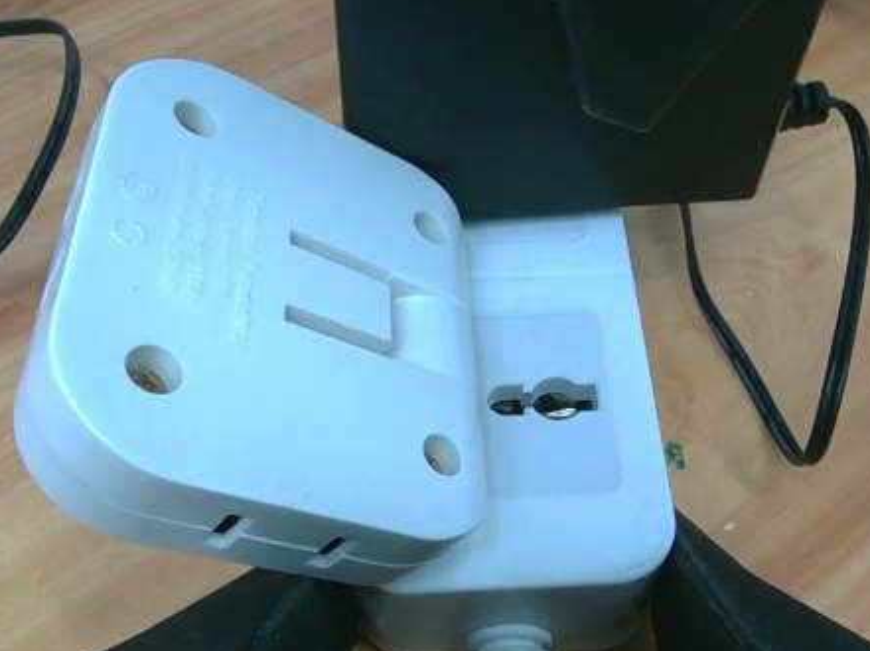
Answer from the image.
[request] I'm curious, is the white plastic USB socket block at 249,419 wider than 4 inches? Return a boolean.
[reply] False
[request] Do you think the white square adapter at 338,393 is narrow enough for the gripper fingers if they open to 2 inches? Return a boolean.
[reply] False
